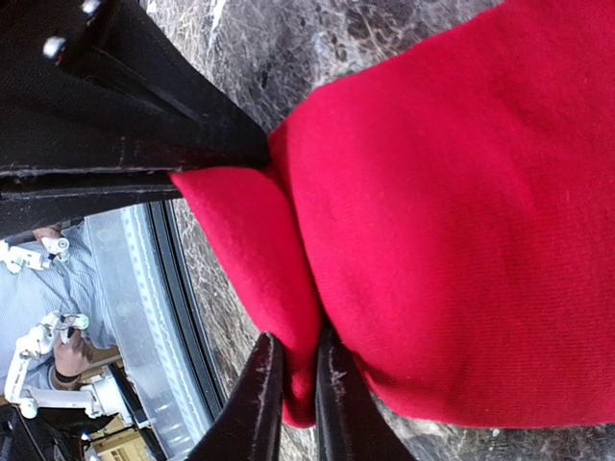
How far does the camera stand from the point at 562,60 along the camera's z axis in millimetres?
34

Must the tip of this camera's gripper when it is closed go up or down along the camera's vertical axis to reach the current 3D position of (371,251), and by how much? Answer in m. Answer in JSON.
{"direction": "up", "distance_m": 0.026}

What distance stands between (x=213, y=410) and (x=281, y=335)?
0.168 m

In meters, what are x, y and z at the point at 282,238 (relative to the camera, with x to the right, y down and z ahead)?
(-0.004, 0.002, 0.079)

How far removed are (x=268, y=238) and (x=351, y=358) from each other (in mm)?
34

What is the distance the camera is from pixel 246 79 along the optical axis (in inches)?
3.96

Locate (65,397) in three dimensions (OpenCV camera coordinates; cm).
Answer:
(-70.9, 50.7, 74.6)

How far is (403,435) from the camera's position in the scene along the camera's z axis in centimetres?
7.9

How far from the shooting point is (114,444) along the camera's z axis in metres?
2.603

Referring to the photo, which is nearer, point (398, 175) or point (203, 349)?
point (398, 175)

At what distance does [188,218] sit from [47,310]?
883mm

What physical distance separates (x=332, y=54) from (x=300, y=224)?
43 millimetres

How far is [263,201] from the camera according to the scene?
7.9 cm

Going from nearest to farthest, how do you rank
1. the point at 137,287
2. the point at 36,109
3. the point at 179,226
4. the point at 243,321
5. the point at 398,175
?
the point at 36,109, the point at 398,175, the point at 243,321, the point at 179,226, the point at 137,287

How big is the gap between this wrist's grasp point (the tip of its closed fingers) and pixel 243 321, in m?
0.059

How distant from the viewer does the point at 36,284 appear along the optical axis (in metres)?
0.704

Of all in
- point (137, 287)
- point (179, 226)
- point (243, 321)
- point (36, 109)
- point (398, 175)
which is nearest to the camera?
point (36, 109)

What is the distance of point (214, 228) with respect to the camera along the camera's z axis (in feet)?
0.253

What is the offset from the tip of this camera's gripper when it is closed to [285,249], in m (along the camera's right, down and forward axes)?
(-0.004, -0.026, -0.002)

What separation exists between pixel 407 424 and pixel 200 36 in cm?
15.9

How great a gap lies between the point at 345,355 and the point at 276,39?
0.286ft

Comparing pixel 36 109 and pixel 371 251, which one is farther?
pixel 371 251

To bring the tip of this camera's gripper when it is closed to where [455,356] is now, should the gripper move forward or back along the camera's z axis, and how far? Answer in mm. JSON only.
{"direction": "back", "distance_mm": 23}

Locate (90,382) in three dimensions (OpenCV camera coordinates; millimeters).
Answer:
(-616, 451, 777)

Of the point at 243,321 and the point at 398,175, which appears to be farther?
the point at 243,321

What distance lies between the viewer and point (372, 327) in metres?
0.069

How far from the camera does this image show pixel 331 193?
0.073 meters
